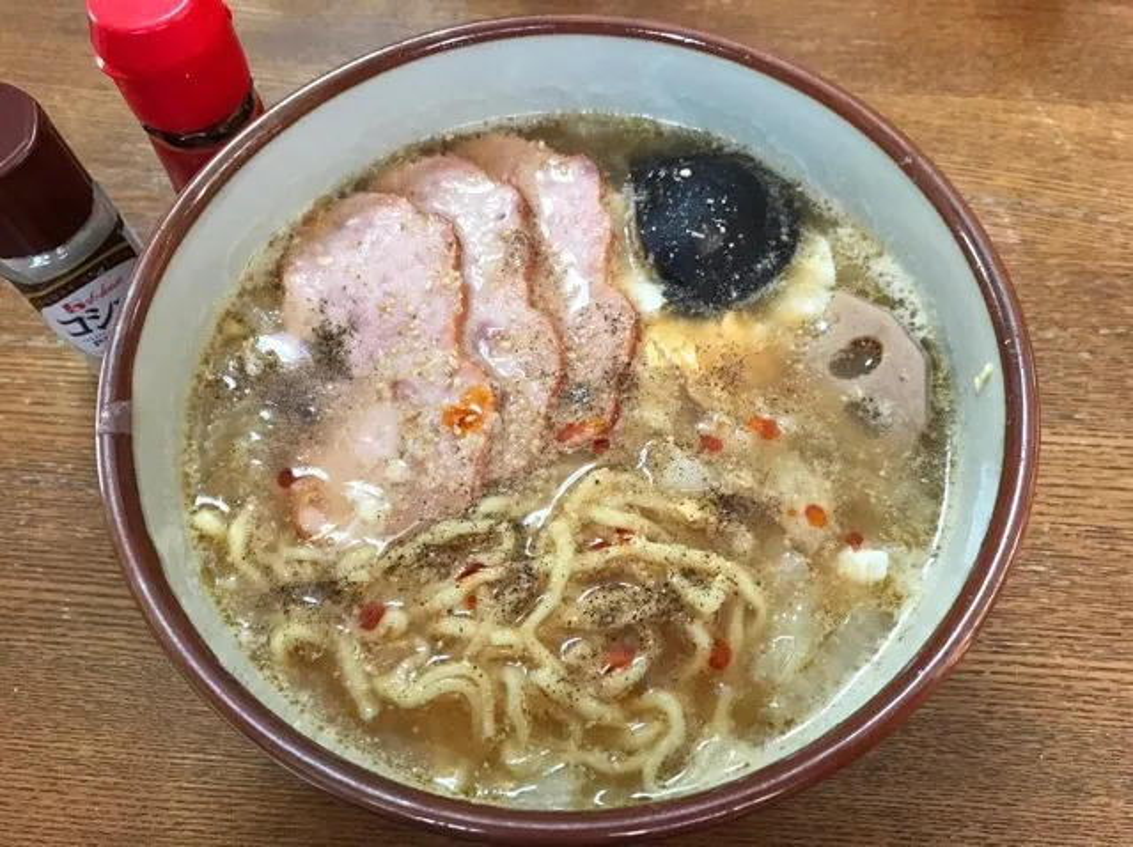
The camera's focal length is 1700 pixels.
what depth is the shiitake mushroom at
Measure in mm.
401
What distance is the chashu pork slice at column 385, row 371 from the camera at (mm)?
392
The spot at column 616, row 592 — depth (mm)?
369
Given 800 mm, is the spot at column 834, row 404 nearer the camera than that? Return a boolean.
True
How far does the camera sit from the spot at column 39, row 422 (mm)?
411
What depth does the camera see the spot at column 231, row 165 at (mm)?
381
